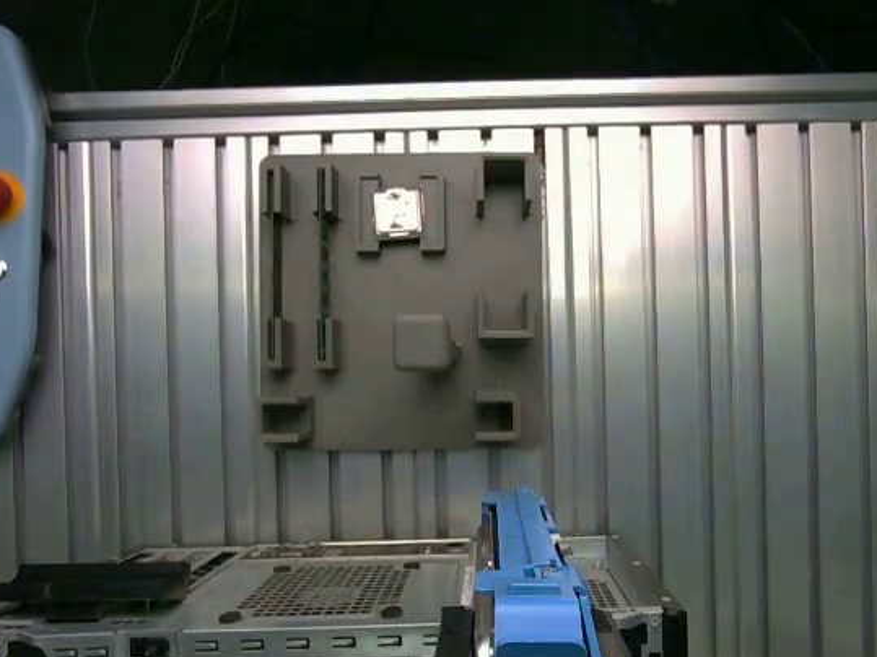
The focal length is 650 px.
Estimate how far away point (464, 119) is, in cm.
47.9
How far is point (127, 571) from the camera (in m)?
0.335
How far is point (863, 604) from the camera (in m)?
0.480
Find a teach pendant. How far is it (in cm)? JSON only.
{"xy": [0, 233], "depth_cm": 44.3}
